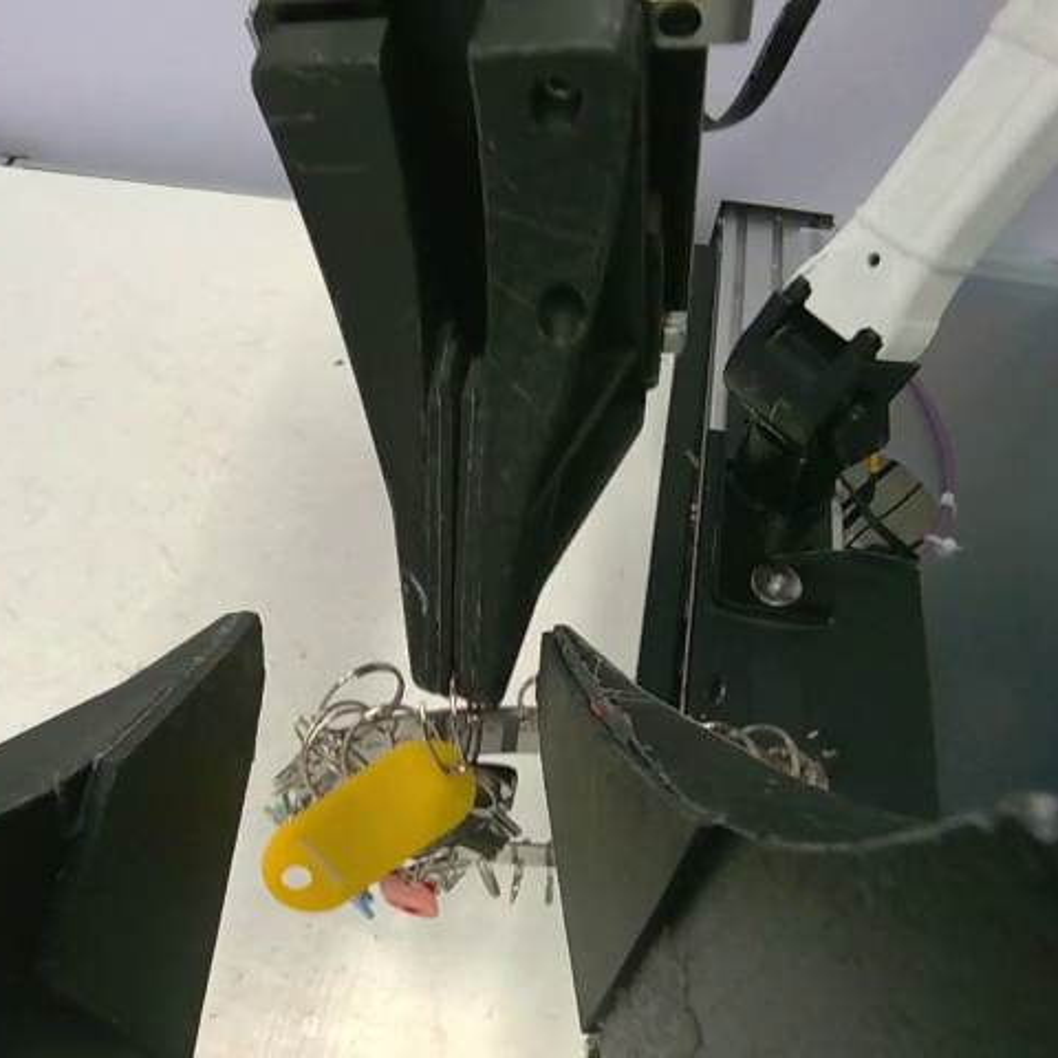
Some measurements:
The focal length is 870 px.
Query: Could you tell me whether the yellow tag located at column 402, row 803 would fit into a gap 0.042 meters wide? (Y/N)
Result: Y.
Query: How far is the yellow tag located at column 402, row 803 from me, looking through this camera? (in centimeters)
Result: 17.7
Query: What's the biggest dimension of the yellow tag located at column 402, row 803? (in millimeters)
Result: 47
